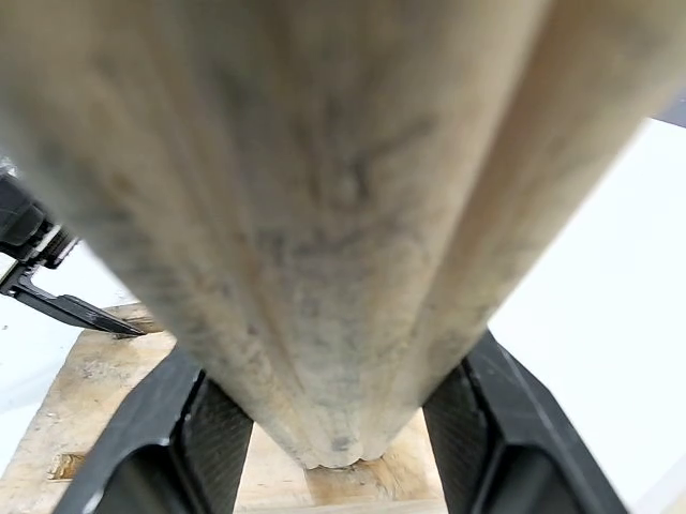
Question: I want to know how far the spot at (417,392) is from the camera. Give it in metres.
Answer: I'd say 0.07 m.

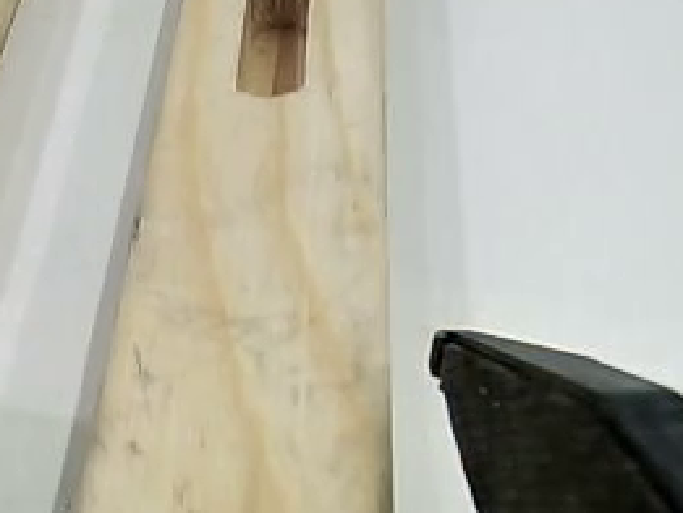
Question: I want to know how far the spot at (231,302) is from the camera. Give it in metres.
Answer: I'd say 0.11 m.

